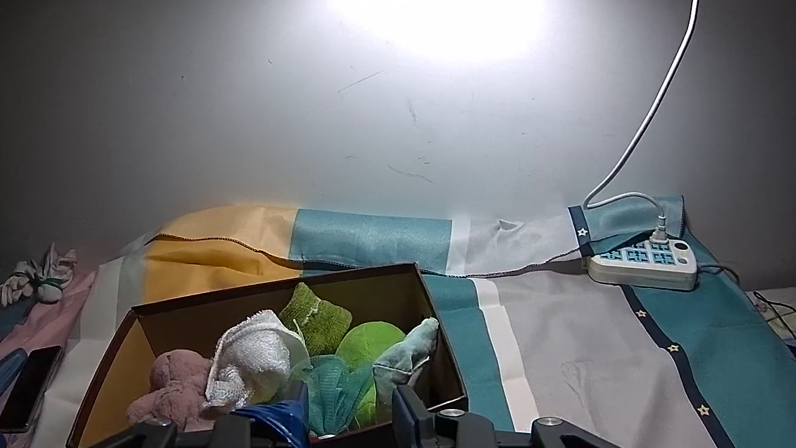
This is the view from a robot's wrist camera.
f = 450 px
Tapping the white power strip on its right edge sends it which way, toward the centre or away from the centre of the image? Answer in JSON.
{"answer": "toward the centre"}
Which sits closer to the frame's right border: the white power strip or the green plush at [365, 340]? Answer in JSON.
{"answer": "the white power strip"}
